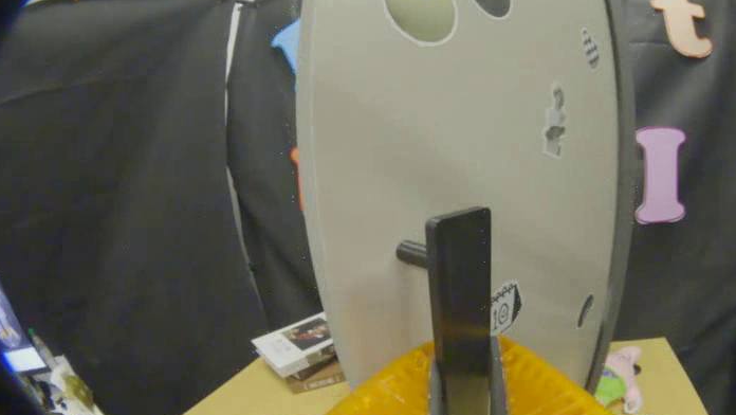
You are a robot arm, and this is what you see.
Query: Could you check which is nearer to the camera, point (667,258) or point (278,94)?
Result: Point (667,258).
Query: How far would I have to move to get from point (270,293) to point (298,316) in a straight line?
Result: 0.133 meters.
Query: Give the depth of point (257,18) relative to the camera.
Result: 0.976 meters.
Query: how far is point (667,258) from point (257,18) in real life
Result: 1.321 meters.
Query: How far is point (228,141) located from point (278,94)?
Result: 0.261 meters.
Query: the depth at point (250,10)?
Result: 0.962 meters.
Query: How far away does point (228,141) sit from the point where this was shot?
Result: 1.083 meters.
